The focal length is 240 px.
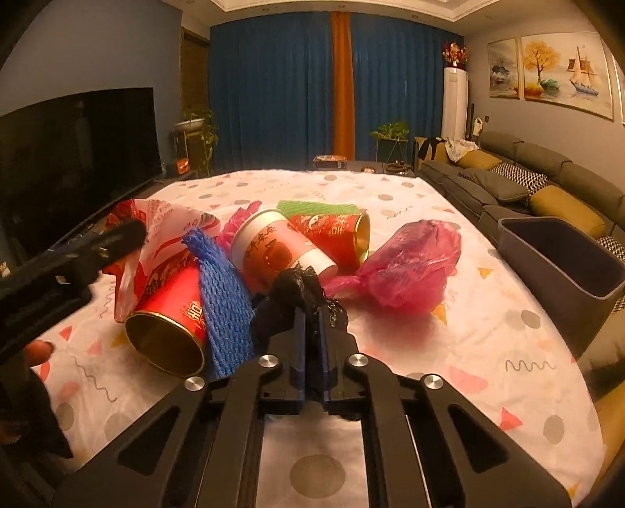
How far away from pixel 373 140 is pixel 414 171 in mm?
767

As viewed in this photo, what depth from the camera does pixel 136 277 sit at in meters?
0.138

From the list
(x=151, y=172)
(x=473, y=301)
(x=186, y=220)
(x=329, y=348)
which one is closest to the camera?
(x=329, y=348)

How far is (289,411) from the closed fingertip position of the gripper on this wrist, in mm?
66

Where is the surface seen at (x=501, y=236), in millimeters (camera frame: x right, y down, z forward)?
(286, -29, 279)

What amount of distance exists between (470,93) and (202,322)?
386.7cm

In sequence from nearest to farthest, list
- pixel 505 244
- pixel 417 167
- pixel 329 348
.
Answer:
pixel 329 348
pixel 505 244
pixel 417 167

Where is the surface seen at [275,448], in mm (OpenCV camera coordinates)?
(-22, 119, 113)

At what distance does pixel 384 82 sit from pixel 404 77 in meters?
0.312

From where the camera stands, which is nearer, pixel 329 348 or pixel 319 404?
pixel 329 348

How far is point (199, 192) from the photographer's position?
0.537m

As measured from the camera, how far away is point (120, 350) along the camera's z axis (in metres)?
0.164

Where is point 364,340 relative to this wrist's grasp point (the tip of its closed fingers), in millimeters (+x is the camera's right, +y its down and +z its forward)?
(43, 33, 58)

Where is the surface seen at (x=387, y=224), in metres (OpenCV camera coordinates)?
(0.121, -0.049, 0.367)

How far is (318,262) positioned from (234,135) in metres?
3.434

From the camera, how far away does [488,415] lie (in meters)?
0.111

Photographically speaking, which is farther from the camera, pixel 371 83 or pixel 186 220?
pixel 371 83

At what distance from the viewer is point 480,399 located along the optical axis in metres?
0.125

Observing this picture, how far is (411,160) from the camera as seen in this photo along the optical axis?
287.6 centimetres

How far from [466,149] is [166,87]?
321.1cm

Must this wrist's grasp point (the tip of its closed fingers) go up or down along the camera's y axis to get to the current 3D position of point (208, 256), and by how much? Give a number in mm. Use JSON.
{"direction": "up", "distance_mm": 36}

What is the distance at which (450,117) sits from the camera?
7.959 feet

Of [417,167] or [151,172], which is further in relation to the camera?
[417,167]

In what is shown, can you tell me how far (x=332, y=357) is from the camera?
8.2 centimetres

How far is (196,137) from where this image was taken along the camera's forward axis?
1978 millimetres

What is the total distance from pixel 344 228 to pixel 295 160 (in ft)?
10.525

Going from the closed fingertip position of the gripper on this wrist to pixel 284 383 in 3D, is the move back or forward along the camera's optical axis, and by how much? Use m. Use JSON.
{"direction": "back", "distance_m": 0.059}
